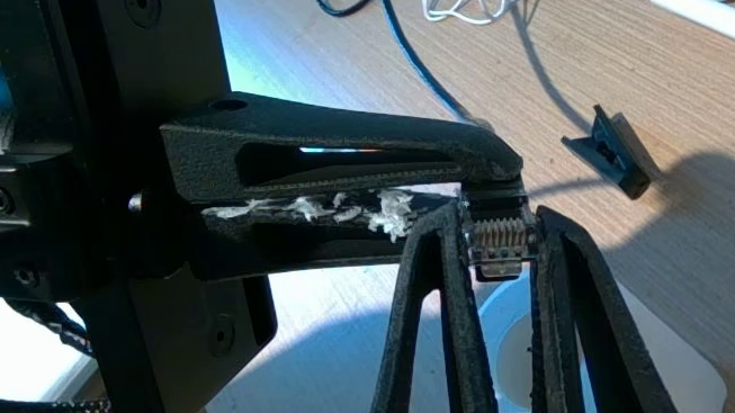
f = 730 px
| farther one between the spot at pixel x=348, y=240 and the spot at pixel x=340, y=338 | the spot at pixel x=340, y=338 |
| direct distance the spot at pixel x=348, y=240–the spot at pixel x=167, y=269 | 4 cm |
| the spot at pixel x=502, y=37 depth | 52 cm |
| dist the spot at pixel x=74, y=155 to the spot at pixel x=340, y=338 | 34 cm |
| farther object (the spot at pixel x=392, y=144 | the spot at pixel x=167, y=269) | the spot at pixel x=167, y=269 |
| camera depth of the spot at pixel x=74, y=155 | 16 cm |
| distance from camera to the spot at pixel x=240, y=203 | 16 cm |
